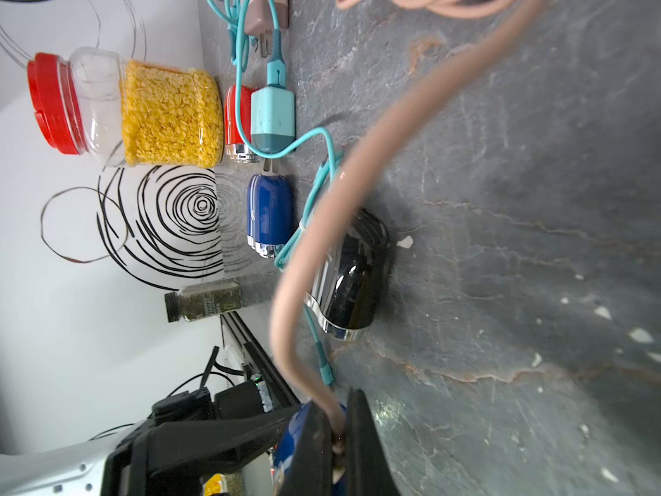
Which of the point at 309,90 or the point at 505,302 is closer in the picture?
the point at 505,302

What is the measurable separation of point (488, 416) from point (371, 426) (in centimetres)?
7.5

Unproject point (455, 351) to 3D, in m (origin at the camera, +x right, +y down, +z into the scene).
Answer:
(0.059, 0.045, 0.128)

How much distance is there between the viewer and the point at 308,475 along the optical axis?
6.1 cm

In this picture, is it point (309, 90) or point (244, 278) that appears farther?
point (244, 278)

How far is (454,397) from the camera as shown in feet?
0.434

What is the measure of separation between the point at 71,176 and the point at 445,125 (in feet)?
1.989

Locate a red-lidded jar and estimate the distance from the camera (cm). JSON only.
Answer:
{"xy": [156, 111], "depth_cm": 37.2}

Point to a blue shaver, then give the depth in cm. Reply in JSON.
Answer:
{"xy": [269, 210], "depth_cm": 24.1}

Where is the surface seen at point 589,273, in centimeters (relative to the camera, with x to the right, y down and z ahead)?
(8.1, 0.7, 8.4)

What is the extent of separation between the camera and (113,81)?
359 mm

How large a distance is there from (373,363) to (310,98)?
18.3 centimetres

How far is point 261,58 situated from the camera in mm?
275

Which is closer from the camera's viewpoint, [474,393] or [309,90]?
[474,393]

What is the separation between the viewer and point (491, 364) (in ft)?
0.376

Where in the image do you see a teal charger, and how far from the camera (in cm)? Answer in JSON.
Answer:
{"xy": [272, 114], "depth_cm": 21.8}

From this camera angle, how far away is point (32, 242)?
1.532ft

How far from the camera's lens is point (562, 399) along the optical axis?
0.094m

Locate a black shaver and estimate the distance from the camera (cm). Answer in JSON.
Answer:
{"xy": [353, 279], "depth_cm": 14.5}

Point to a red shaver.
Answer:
(245, 106)

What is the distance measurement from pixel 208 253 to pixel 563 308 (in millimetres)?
619

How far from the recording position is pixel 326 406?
0.271 feet

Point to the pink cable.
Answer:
(379, 141)
